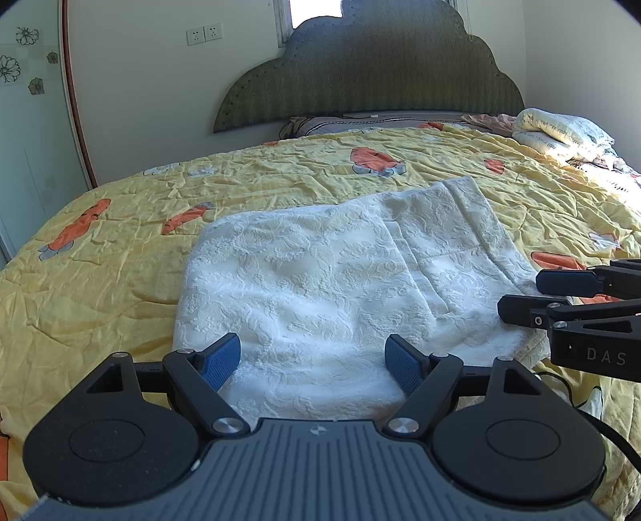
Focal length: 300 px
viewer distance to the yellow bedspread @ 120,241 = 36.2 centimetres.
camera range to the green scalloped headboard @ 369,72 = 131.4 centimetres.
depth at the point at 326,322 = 18.5 centimetres.
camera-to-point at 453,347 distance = 16.7 centimetres.
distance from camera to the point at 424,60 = 132.4 centimetres.
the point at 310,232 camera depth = 23.8 centimetres.
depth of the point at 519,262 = 21.8 centimetres.
